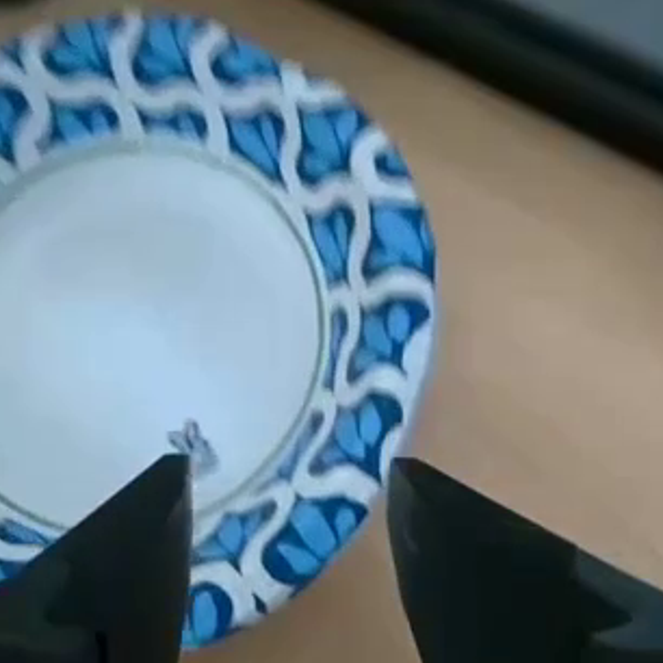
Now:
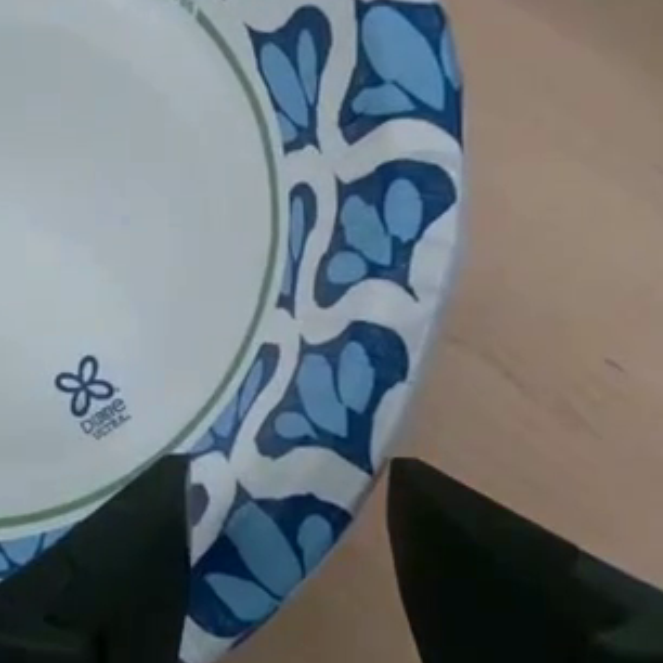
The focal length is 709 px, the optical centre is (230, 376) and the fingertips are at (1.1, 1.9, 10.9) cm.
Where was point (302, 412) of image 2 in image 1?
[337, 445]
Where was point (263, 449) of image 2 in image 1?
[312, 471]
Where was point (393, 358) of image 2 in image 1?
[393, 414]
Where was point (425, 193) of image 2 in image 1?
[412, 312]
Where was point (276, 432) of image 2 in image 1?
[320, 459]
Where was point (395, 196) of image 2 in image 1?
[394, 314]
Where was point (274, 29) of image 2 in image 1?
[321, 214]
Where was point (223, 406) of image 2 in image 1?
[287, 451]
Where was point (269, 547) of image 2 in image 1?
[317, 527]
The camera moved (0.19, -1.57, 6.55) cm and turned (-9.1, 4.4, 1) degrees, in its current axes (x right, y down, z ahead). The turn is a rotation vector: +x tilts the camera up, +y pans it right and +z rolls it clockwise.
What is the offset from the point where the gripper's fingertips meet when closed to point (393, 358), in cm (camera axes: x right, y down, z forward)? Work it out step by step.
Same point in image 1: (393, 414)
Lens distortion: small
Corrected for the turn = (393, 414) rotated by (9.1, -4.4, -1) degrees = (337, 299)
Parallax in y = 299 - 358 = -59 px
Pixels from centre = 299 - 376 = -77 px
Depth = (focal length * move down - pixels from centre * move ahead) / parallax = (709 * (-1.57) - (-77) * 6.55) / (-59) = (-1113.13 - (-504.35)) / (-59) = -608.78 / (-59) = 10.3 cm
Right of the camera = (x - centre x) * depth / focal length = (393 - 230) * 10.3 / 709 = 2.4 cm
Down from the camera = (y - centre y) * depth / focal length = (358 - 376) * 10.3 / 709 = -0.3 cm
Offset = (right, down, depth) - fingertips = (2.4, -0.3, 10.3) - (1.1, 1.9, 10.9) = (1.3, -2.2, -0.6) cm
Between the fingers? no
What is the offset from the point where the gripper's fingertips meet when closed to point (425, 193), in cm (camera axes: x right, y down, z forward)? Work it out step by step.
Same point in image 1: (412, 312)
Lens distortion: small
Corrected for the turn = (412, 312) rotated by (9.1, -4.4, -1) degrees = (357, 195)
Parallax in x = 357 - 425 = -68 px
Pixels from centre = 357 - 230 = 127 px
Depth = (focal length * move right - pixels from centre * move ahead) / parallax = (709 * 0.19 - 127 * 6.55) / (-68) = (134.71 - 831.85) / (-68) = -697.14 / (-68) = 10.3 cm
Right of the camera = (x - centre x) * depth / focal length = (425 - 230) * 10.3 / 709 = 2.8 cm
Down from the camera = (y - centre y) * depth / focal length = (193 - 376) * 10.3 / 709 = -2.7 cm
Offset = (right, down, depth) - fingertips = (2.8, -2.7, 10.3) - (1.1, 1.9, 10.9) = (1.7, -4.6, -0.6) cm
Between the fingers? no
